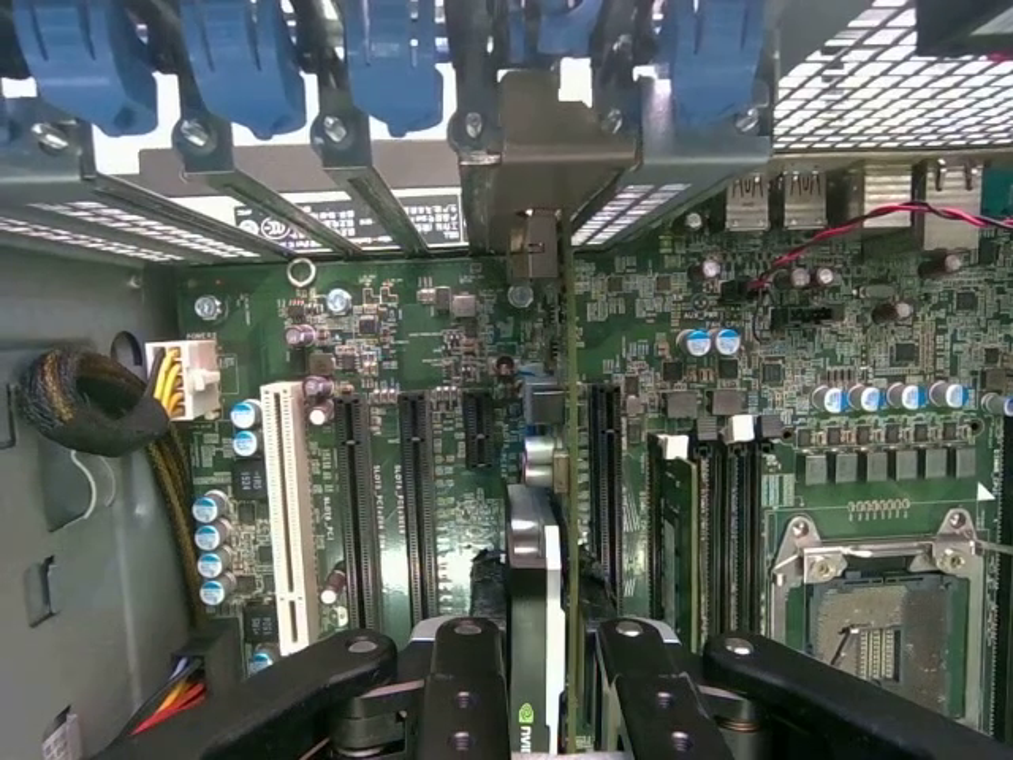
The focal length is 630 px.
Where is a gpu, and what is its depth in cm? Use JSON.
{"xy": [537, 634], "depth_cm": 12.8}
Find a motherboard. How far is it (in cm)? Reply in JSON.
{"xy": [429, 412], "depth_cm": 20.3}
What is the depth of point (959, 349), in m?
0.21
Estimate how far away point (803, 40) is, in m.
0.10
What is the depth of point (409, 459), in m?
0.20
